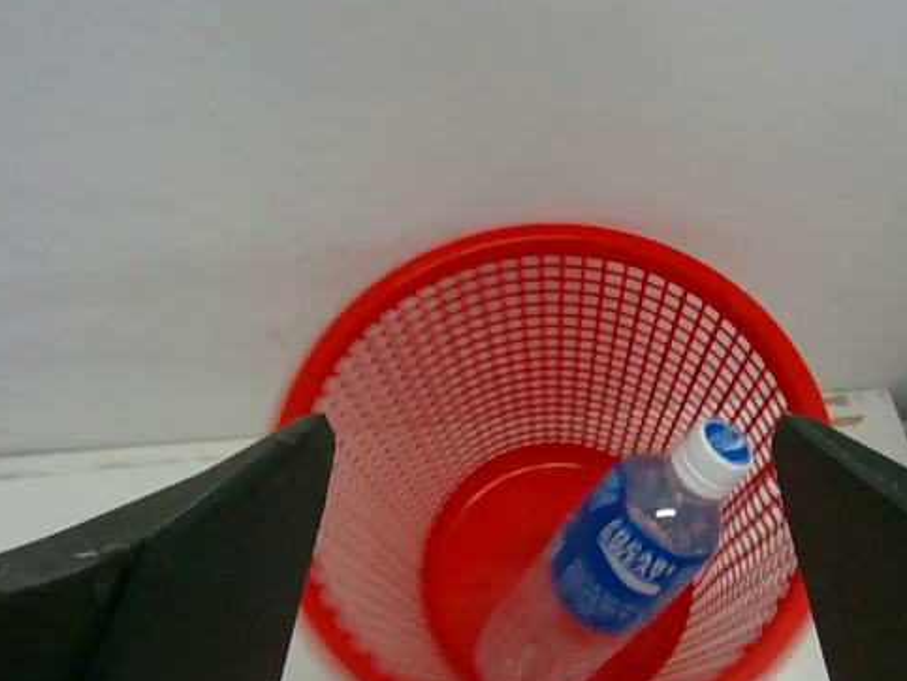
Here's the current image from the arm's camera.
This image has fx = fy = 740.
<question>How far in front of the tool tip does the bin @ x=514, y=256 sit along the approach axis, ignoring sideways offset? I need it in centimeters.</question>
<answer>Roughly 20.0cm.</answer>
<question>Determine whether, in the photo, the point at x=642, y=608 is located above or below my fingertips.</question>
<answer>In the photo, the point at x=642, y=608 is below the fingertips.</answer>
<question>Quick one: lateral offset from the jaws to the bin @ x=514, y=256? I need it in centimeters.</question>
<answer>Something like 2.0cm left.</answer>
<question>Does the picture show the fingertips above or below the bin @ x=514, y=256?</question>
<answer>The fingertips appear below the bin @ x=514, y=256 in the picture.</answer>
